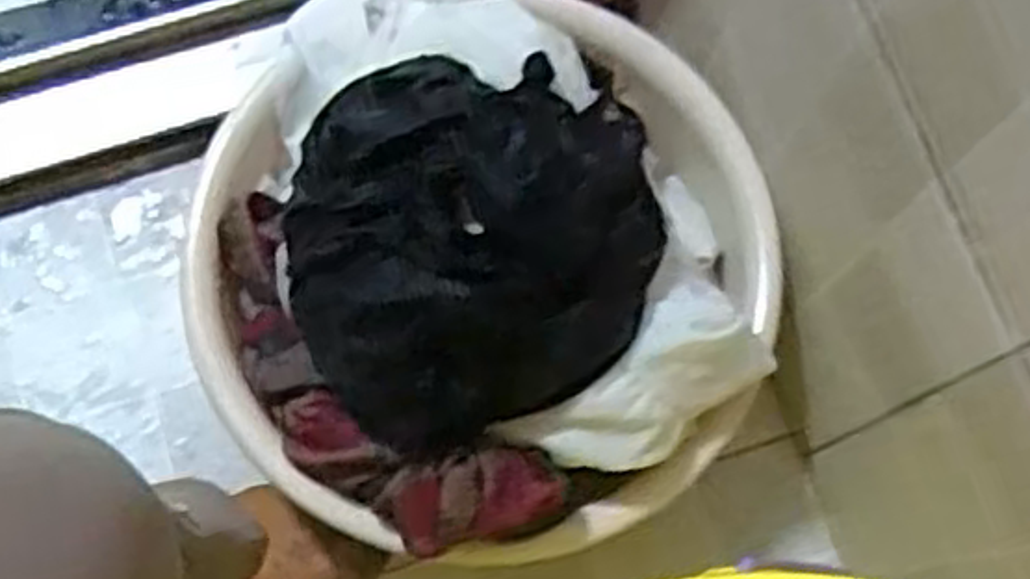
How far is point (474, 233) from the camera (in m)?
0.548
